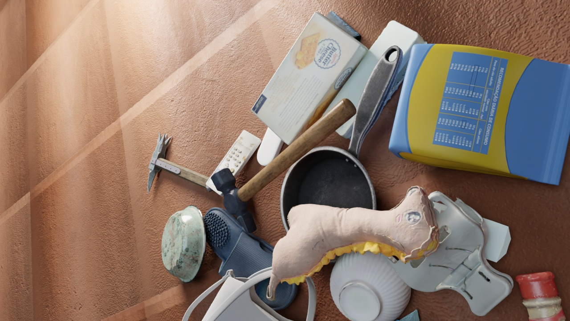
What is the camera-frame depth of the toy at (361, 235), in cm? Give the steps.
Edge pixels: (272, 256), (433, 210)
True size across the line of sight ~ 23.0 cm
Size in pixels = sqrt((433 - 272)**2 + (256 - 210)**2) = 167 px
Focal length ~ 410 px
Depth = focal length * true size / size in pixels = 410 * 23.0 / 167 = 56.5 cm
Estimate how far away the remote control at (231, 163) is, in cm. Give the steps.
Edge pixels: (253, 135), (213, 191)
True size across the line of sight ~ 13.8 cm
Size in pixels = sqrt((253 - 213)**2 + (191 - 135)**2) = 69 px
Depth = focal length * true size / size in pixels = 410 * 13.8 / 69 = 82.0 cm
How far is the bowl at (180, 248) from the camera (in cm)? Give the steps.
Edge pixels: (188, 206), (188, 282)
True size across the line of sight ~ 15.6 cm
Size in pixels = 282 - 206 = 76 px
Depth = focal length * true size / size in pixels = 410 * 15.6 / 76 = 84.2 cm
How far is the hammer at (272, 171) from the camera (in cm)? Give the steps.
Edge pixels: (348, 99), (240, 225)
True size across the line of sight ~ 27.7 cm
Size in pixels = sqrt((348 - 240)**2 + (225 - 99)**2) = 166 px
Depth = focal length * true size / size in pixels = 410 * 27.7 / 166 = 68.4 cm
